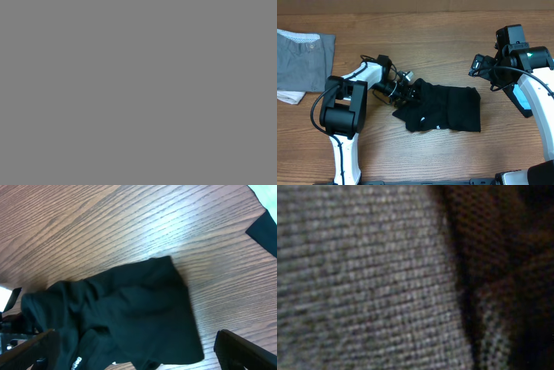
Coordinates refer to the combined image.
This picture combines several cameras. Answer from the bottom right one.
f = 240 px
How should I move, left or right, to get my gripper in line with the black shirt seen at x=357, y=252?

left

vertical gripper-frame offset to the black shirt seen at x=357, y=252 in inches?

up by 2.1 inches

